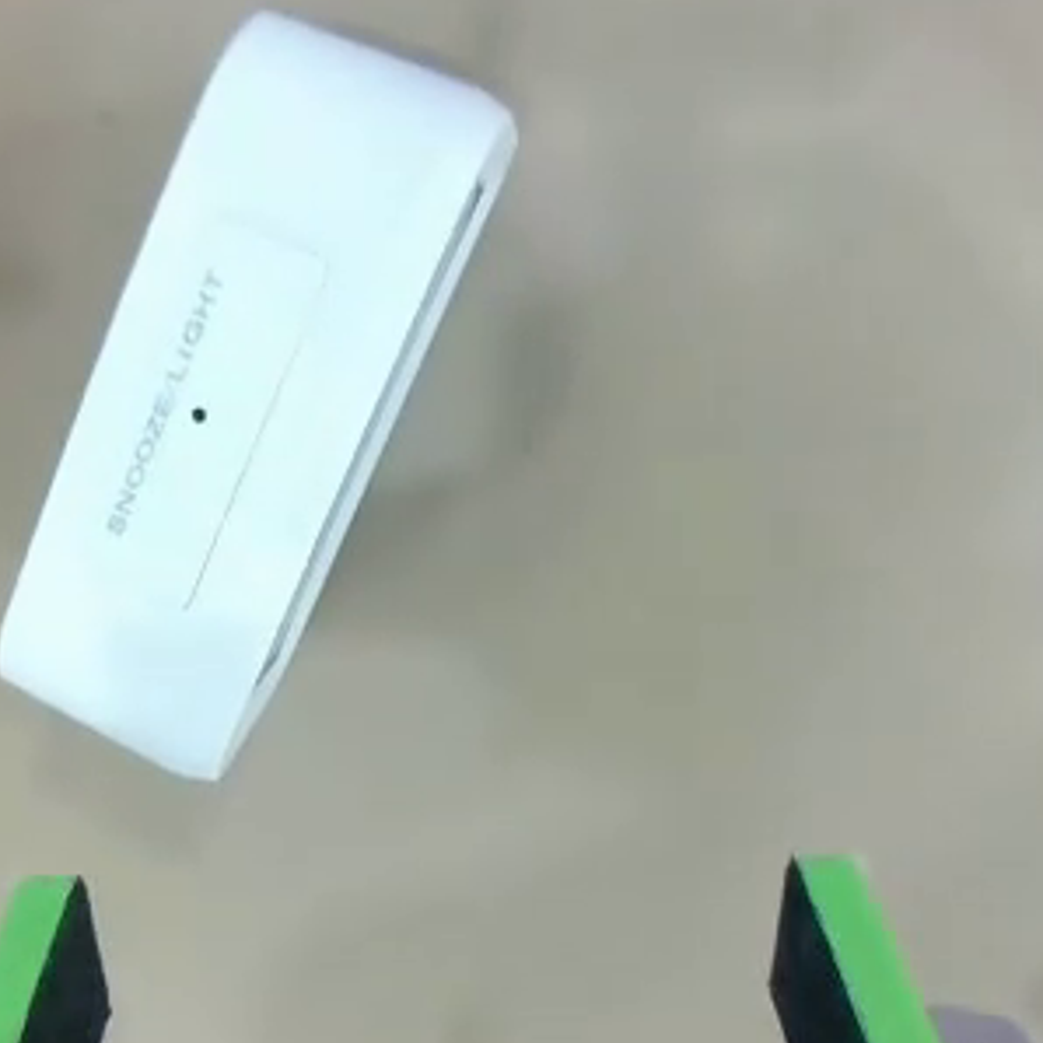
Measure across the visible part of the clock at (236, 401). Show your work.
Actual span: about 13.0 cm
Edge pixels: (92, 726), (390, 54)
Span in pixels = sqrt((390 - 92)^2 + (726 - 54)^2) = 735 px
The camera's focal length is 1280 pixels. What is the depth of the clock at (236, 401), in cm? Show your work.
Distance from the camera = focal length * actual span / span in pixels = 1280 * 13.0 / 735 = 22.6 cm
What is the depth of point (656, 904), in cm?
30.3
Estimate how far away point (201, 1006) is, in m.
0.320
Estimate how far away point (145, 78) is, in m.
0.268
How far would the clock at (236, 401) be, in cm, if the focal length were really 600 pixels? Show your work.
Distance from the camera = focal length * actual span / span in pixels = 600 * 13.0 / 735 = 10.6 cm
